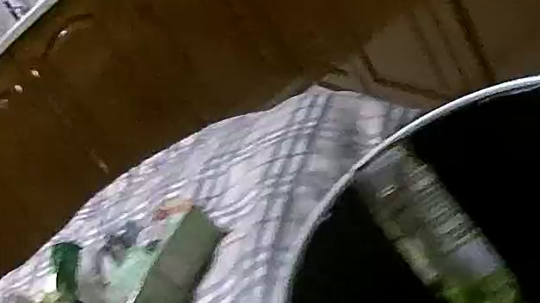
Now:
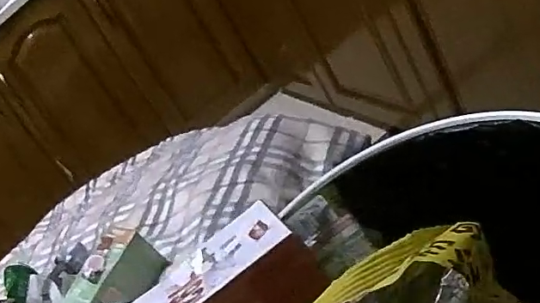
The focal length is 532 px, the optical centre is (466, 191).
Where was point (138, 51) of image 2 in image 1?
[171, 45]
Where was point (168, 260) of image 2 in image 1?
[226, 229]
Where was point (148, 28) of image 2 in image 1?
[181, 22]
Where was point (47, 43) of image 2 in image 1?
[80, 38]
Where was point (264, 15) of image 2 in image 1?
[298, 7]
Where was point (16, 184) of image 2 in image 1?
[51, 178]
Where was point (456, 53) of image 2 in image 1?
[494, 38]
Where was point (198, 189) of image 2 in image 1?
[253, 162]
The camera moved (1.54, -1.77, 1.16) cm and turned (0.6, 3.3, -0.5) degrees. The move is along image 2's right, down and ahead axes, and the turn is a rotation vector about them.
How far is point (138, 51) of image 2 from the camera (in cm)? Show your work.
Same point in image 1: (171, 45)
Lens distortion: too large to triangulate
Estimated depth ~ 129.7 cm
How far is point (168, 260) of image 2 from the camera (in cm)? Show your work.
Same point in image 1: (226, 229)
Lens distortion: too large to triangulate
Estimated depth ~ 30.1 cm
